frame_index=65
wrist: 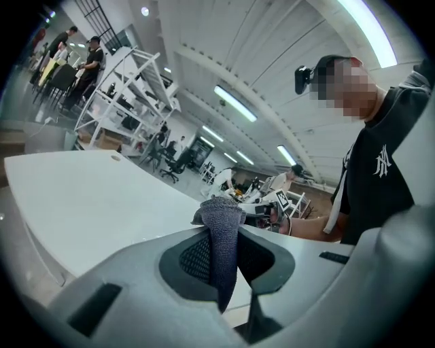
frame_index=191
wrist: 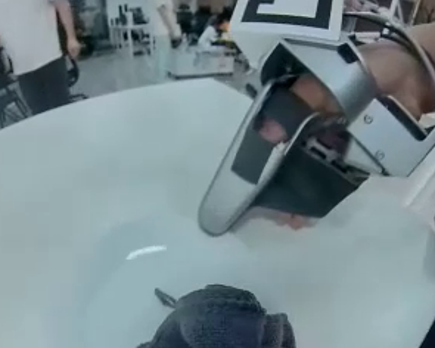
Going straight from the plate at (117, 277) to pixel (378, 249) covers 0.25m.
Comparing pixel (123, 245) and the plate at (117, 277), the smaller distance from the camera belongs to the plate at (117, 277).
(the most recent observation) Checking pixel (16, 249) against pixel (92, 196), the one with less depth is pixel (16, 249).
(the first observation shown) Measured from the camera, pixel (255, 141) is 4.10m away.
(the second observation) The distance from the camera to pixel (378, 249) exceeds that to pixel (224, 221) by 0.03m.
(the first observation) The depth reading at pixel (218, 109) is 3.43m.
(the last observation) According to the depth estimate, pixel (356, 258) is 0.18m from the camera.
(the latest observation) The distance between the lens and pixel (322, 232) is 0.20m.
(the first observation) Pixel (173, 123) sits 4.71m from the camera.
